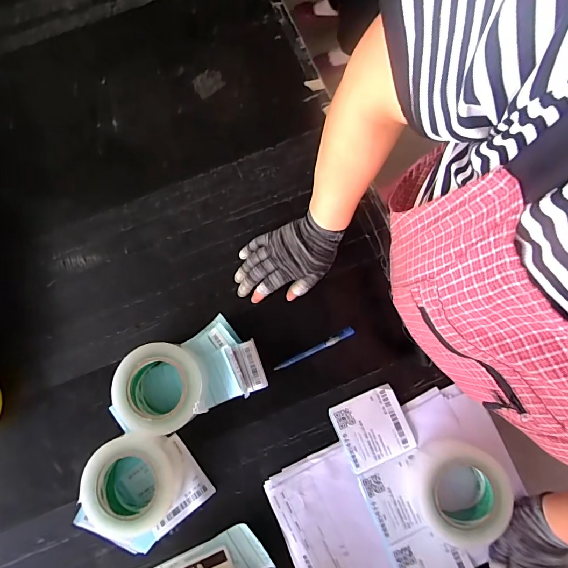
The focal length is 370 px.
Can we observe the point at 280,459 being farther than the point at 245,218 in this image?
No

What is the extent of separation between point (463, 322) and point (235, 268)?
37.4 centimetres

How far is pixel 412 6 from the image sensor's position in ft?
0.75

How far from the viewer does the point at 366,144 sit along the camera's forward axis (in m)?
0.39

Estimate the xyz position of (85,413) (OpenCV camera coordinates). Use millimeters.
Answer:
(-299, 195, 551)

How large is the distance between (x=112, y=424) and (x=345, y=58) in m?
1.60

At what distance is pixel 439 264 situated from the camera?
0.950ft

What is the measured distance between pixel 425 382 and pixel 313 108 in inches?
19.41

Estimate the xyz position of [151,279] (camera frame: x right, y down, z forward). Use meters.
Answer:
(-0.211, -0.007, 0.582)

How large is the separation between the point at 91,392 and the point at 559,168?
2.003 ft

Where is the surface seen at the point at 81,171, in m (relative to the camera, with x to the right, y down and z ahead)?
(-0.340, -0.188, 0.616)

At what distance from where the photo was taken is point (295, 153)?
2.035ft

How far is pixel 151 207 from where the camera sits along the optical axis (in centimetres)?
60.3

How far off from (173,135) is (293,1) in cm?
177.8

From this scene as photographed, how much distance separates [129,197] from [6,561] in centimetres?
55.5

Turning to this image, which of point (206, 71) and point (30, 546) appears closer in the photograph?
point (30, 546)

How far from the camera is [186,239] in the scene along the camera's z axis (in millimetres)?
593

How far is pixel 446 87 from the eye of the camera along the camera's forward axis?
226mm

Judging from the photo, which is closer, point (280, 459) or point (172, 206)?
point (280, 459)

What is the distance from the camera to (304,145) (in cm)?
62.1

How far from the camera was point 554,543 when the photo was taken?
483 millimetres
